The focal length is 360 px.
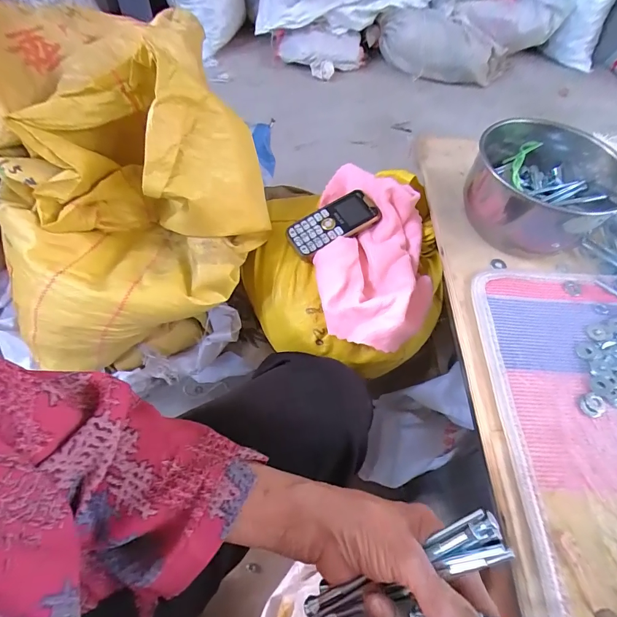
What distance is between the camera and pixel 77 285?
0.41 meters

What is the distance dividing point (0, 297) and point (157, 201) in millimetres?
276

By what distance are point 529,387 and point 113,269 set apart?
467mm

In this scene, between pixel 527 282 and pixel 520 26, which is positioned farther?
pixel 520 26

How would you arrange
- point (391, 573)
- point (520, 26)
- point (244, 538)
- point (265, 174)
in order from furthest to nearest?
point (520, 26)
point (265, 174)
point (244, 538)
point (391, 573)

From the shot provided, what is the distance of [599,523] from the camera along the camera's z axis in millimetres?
280

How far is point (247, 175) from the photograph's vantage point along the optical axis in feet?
1.37

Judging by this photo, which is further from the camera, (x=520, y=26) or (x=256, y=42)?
(x=520, y=26)

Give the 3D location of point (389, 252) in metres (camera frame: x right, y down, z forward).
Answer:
(0.109, -0.076, 0.481)

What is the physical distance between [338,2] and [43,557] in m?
2.41

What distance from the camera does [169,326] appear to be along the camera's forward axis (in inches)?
21.29

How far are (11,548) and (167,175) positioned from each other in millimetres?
326

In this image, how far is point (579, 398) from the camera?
33.4cm

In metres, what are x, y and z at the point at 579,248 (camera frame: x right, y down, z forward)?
(0.348, -0.078, 0.451)

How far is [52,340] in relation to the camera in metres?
0.45

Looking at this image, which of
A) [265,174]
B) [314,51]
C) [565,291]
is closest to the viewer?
[565,291]

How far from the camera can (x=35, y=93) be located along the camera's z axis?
0.41m

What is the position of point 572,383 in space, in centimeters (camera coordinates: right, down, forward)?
(25.3, 7.1, 34.2)

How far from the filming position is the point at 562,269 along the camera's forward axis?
0.43 metres

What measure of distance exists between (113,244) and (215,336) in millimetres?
179

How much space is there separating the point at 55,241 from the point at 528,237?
535mm

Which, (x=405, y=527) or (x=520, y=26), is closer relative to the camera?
(x=405, y=527)

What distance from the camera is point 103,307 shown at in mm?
419
